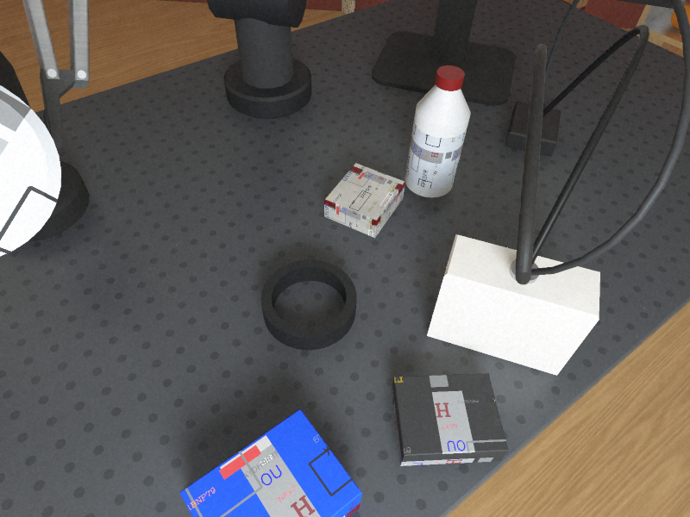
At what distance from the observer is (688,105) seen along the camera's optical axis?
31.3 centimetres

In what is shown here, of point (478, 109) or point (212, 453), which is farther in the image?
point (478, 109)

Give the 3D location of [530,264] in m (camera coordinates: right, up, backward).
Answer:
(0.142, -0.004, -0.389)

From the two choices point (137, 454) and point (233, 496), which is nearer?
point (233, 496)

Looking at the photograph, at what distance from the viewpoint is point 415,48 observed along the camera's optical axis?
87.1 centimetres

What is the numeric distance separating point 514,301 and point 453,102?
9.60 inches

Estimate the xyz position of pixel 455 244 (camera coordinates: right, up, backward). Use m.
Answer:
(0.101, 0.013, -0.463)

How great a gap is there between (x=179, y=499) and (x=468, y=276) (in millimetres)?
302

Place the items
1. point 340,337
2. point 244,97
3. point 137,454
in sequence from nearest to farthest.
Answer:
point 137,454 → point 340,337 → point 244,97

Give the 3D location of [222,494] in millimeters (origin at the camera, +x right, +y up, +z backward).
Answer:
(-90, -173, -374)

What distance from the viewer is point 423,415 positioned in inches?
17.23

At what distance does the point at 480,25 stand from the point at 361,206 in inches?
22.36

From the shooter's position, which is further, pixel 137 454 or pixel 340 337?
pixel 340 337

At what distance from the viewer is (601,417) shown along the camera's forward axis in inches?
56.83

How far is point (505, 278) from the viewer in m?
0.439

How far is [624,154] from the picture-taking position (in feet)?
2.354

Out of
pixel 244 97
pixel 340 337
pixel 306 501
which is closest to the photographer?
pixel 306 501

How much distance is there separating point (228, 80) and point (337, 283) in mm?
389

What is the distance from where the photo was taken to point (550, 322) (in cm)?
44.0

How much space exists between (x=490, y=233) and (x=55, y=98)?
1.550 ft

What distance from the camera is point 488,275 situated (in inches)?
17.37

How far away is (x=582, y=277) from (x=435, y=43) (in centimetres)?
53.7

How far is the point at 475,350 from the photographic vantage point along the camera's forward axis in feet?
1.666
